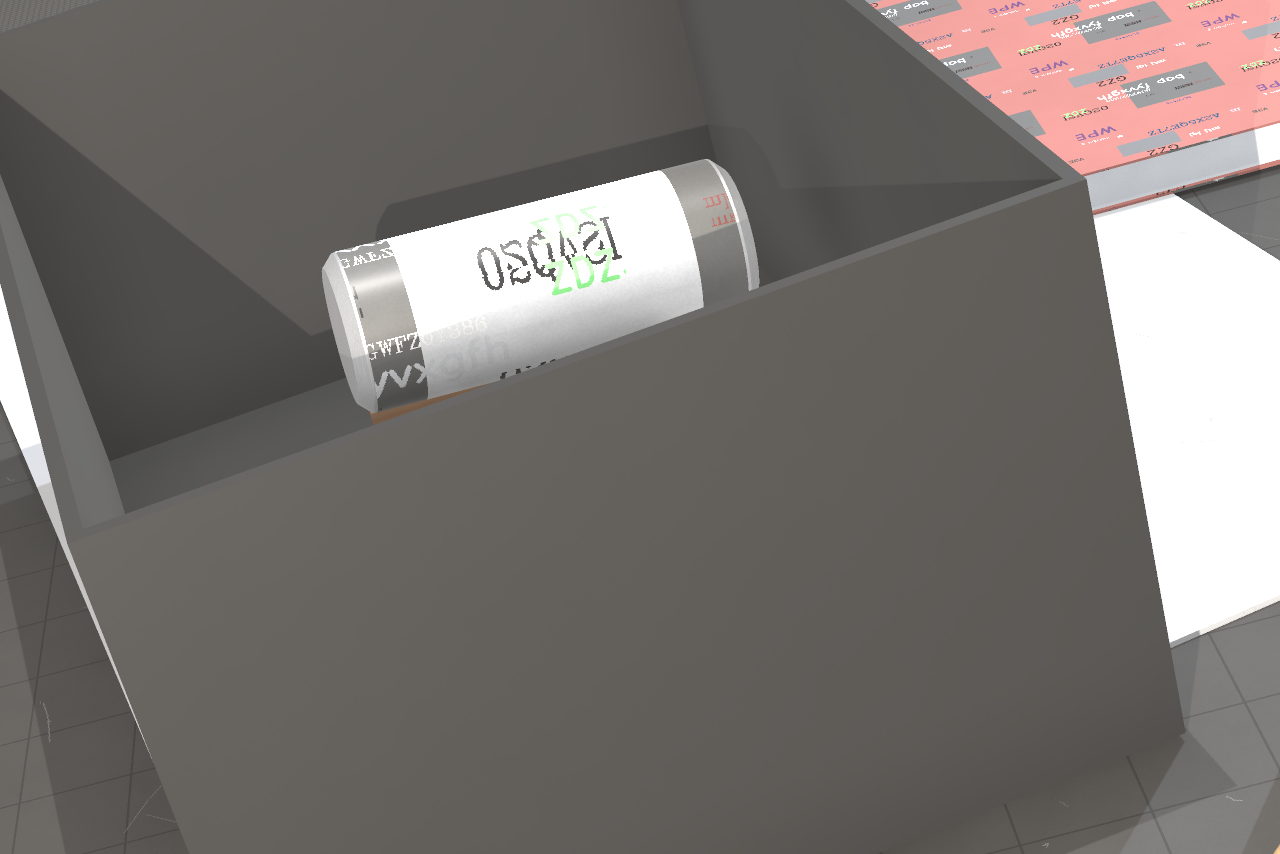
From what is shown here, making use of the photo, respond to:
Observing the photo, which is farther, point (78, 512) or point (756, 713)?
point (756, 713)

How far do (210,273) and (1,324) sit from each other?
0.636 feet

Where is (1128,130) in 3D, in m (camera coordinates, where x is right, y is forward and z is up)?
(0.182, 1.084, 0.110)

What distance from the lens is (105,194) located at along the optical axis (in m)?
1.036

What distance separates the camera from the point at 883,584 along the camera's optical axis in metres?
0.744

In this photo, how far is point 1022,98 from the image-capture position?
1.130m

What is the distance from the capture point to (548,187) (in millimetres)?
1085

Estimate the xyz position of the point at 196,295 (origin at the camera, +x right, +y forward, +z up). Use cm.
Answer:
(-16.2, 106.2, 4.8)

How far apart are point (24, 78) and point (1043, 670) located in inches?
17.38

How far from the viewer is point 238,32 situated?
102.6 centimetres

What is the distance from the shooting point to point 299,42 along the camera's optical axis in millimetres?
1034

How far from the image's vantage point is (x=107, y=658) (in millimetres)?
967

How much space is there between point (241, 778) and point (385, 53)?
1.306 ft

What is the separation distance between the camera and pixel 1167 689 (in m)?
0.785

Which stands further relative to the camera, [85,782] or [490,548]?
[85,782]

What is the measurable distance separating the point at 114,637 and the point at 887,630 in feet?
0.650

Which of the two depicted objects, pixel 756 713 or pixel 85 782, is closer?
pixel 756 713

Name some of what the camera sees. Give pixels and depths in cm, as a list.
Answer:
- can (534, 282): 91.5 cm
